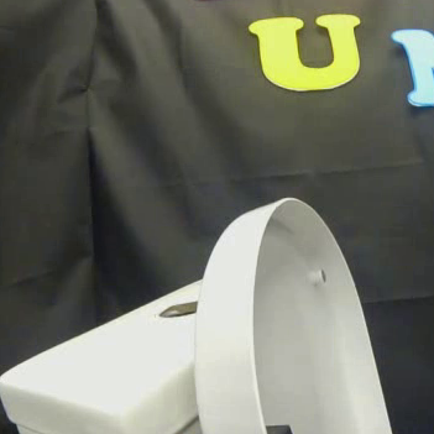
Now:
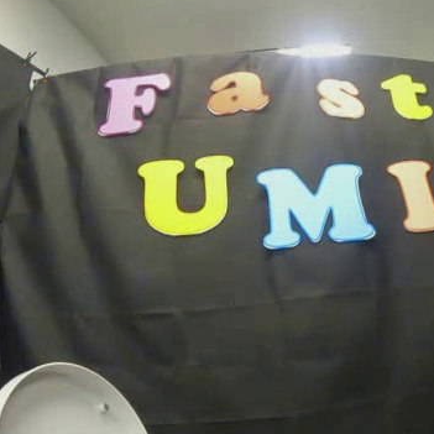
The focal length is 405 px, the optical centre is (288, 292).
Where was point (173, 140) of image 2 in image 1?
[285, 1]
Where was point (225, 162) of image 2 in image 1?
[351, 20]
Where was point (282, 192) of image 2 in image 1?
[422, 50]
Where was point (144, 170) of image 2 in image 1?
[255, 27]
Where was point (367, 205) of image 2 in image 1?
out of view
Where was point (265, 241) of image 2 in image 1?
[409, 98]
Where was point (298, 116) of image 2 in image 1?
out of view
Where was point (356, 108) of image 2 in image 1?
out of view
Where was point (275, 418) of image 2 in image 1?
[425, 299]
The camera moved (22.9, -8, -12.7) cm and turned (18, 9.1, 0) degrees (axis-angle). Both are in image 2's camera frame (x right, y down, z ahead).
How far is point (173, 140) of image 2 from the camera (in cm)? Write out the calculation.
Match in image 1: (285, 1)
Lens distortion: too large to triangulate
Depth ≈ 127.2 cm
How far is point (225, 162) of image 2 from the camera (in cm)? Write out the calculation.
Match in image 1: (351, 20)
Lens distortion: too large to triangulate
Depth ≈ 126.4 cm
